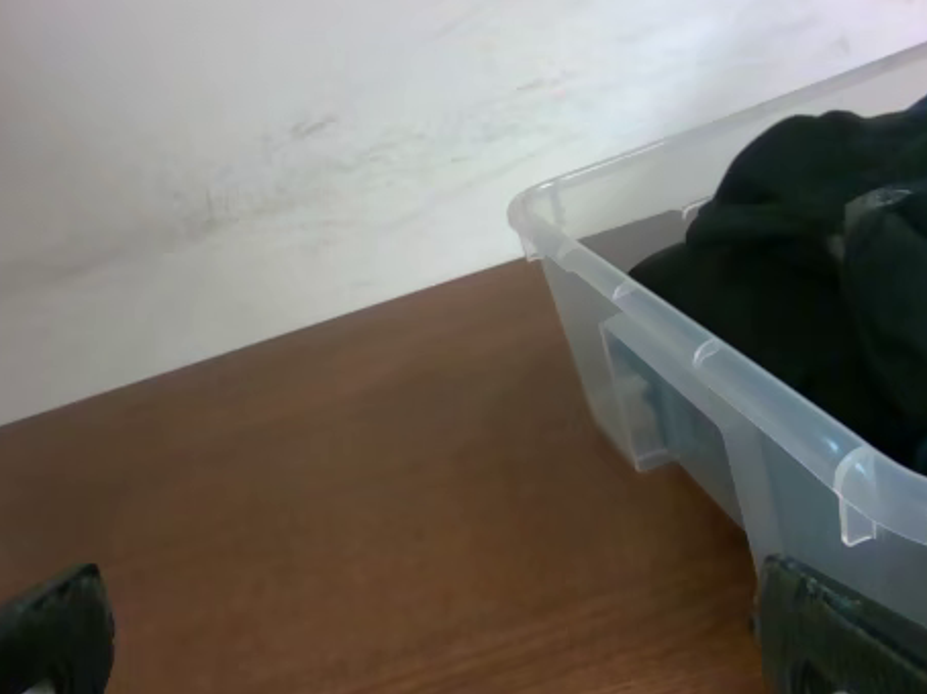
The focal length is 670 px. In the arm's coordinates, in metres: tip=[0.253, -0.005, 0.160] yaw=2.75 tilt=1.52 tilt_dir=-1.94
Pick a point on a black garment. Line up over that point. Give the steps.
Black garment: pixel (925, 278)
Where the gripper would land: below the image
Offset right in the image ≈ 0.130 m
Offset up in the image ≈ 0.104 m
Image right, in the arm's axes = (cos(yaw), sin(yaw)) = (cos(2.75), sin(2.75)) = (-0.924, 0.382)
Image up, in the arm's axes = (-sin(yaw), cos(yaw)) = (-0.382, -0.924)
Move = offset right * image right + offset up * image up = 0.130 * (-0.924, 0.382) + 0.104 * (-0.382, -0.924) = (-0.160, -0.046) m
Target = tip + move = (0.253, -0.005) + (-0.160, -0.046) = (0.093, -0.051) m
Length of the move = sqrt((-0.160)^2 + (-0.046)^2) = 0.166 m
Already lined up (within 0.02 m)? 0.166 >= 0.02, so no
